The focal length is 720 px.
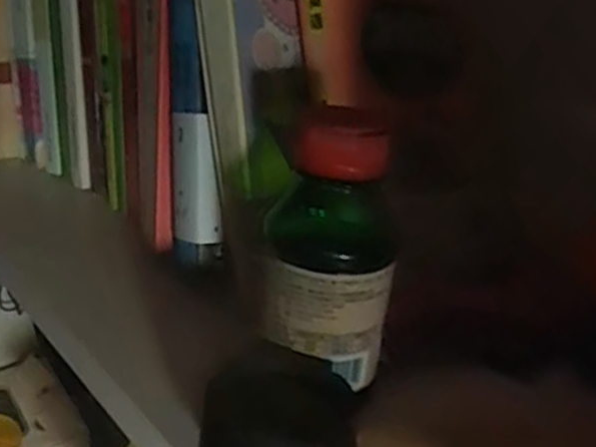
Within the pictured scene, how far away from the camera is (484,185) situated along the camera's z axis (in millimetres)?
334

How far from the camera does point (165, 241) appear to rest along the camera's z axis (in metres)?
0.326

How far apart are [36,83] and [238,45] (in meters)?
0.168

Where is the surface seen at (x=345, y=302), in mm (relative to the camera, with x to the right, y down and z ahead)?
(15, 25, 230)

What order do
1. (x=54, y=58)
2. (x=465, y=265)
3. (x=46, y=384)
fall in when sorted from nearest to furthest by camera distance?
(x=465, y=265), (x=54, y=58), (x=46, y=384)

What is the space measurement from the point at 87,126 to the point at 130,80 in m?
0.050

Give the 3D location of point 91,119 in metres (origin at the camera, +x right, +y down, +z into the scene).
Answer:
(-0.107, -0.054, 0.372)

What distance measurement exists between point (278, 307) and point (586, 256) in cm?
16.5

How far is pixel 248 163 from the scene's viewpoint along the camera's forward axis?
28.3 cm

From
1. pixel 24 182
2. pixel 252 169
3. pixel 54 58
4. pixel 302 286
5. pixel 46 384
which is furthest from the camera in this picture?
pixel 46 384

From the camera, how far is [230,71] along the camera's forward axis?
28.0cm

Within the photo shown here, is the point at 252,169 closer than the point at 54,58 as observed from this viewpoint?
Yes

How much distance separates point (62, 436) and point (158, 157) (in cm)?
41.0

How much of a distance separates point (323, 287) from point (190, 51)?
121 millimetres

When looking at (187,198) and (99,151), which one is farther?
(99,151)

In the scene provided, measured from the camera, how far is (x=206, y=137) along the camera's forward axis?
0.295 metres

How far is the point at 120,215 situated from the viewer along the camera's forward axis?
0.368 m

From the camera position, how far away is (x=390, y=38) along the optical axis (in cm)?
31.4

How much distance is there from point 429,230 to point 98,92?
7.36 inches

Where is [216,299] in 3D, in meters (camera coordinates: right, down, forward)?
(-0.035, 0.032, 0.307)

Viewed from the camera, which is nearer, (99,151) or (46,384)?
(99,151)

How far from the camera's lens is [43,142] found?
415 millimetres

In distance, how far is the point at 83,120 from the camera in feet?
1.250
